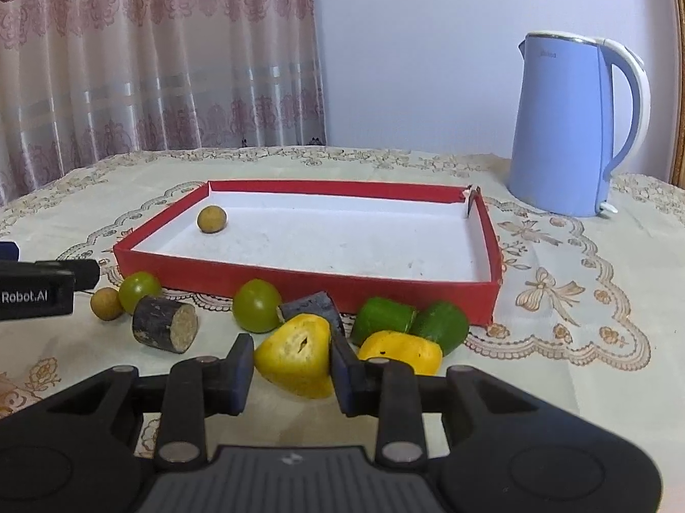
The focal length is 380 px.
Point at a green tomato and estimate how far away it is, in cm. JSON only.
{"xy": [255, 303], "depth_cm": 24.6}
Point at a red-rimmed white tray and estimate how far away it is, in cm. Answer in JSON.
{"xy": [417, 246], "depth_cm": 34.2}
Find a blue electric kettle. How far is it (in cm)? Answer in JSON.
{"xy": [564, 160], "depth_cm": 37.2}
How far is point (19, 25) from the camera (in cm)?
68.7
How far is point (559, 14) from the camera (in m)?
0.741
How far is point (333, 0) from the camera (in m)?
1.187
